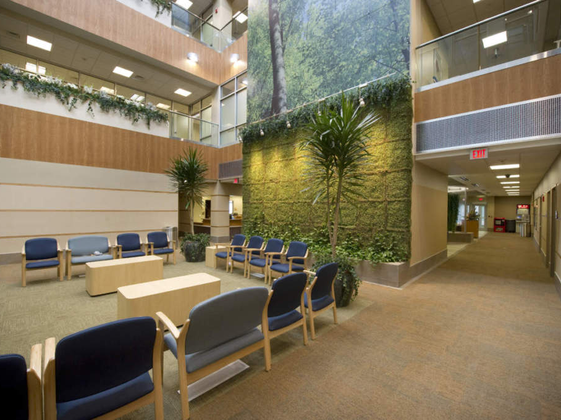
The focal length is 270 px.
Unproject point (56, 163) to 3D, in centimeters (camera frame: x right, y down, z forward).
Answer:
(-578, -120, 731)

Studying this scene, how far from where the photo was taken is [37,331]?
316 cm

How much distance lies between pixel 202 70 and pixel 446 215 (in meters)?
10.0

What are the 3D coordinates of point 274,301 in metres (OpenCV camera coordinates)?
(-0.05, 0.81, 2.39)

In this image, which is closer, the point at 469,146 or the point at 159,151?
the point at 469,146

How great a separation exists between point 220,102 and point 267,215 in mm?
6004

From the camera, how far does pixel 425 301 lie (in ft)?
13.3

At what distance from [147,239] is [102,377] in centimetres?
597

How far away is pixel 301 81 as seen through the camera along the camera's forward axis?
7.07 meters

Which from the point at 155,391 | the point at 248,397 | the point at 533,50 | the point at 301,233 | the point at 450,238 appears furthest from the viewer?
the point at 450,238

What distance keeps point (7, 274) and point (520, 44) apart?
10.3 metres

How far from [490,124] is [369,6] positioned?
3.67m

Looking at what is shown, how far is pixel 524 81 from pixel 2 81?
421 inches

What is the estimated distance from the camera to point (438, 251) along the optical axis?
681 centimetres

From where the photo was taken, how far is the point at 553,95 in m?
3.92

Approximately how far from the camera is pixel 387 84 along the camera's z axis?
5169 mm

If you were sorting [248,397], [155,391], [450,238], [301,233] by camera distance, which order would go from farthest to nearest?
[450,238]
[301,233]
[248,397]
[155,391]

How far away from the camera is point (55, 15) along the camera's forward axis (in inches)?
295

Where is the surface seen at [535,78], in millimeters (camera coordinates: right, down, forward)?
(4039, -2084, 4072)

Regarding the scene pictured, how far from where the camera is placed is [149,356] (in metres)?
1.65

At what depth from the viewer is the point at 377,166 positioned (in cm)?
541

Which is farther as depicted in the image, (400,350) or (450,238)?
(450,238)
